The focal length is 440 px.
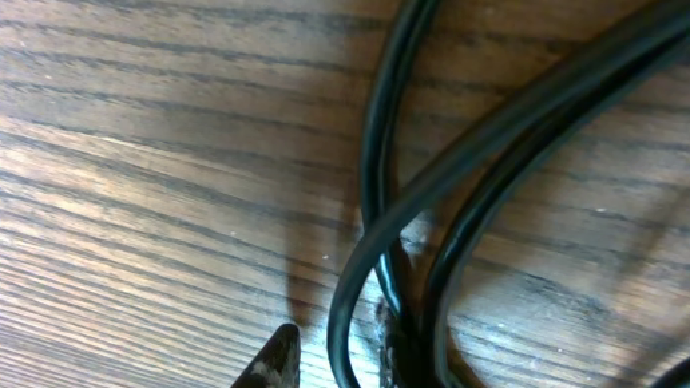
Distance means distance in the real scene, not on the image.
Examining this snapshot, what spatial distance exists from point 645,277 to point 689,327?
0.015 meters

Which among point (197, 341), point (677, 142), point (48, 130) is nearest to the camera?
point (677, 142)

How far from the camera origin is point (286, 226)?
0.275ft

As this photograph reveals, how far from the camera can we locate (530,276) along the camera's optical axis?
0.079 metres

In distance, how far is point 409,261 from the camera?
82 mm

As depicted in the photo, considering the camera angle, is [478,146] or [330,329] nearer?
[478,146]

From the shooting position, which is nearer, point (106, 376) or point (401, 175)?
point (401, 175)

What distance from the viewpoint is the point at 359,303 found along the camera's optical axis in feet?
0.296

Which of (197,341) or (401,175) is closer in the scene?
(401,175)

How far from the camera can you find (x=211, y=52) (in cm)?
6.8

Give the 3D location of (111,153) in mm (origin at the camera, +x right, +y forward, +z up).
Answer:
(-45, 83, 8)

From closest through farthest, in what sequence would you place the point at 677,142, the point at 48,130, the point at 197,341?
the point at 677,142
the point at 48,130
the point at 197,341

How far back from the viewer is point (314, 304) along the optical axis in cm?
9.4

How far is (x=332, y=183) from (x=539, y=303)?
1.78 inches

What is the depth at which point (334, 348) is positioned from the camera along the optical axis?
0.307ft

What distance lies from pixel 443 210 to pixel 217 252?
0.156 feet

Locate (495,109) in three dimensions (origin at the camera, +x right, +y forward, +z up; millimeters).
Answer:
(22, 64, 12)

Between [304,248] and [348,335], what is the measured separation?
0.074ft

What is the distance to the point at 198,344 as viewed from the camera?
11.0 cm

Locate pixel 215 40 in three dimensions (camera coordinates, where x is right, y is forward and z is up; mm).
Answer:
(-20, 67, 24)

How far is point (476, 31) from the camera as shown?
0.194ft

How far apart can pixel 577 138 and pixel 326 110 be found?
0.038 m

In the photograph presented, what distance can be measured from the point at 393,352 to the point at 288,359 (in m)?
0.021
